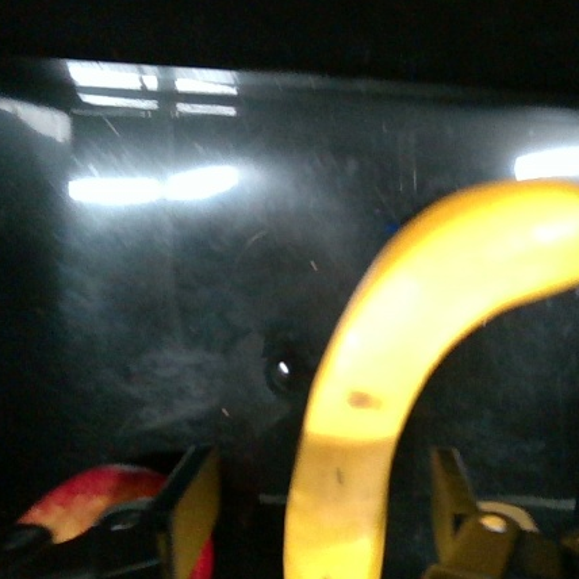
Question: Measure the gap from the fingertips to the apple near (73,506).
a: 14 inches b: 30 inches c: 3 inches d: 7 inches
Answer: c

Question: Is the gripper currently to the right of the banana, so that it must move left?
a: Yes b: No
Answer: b

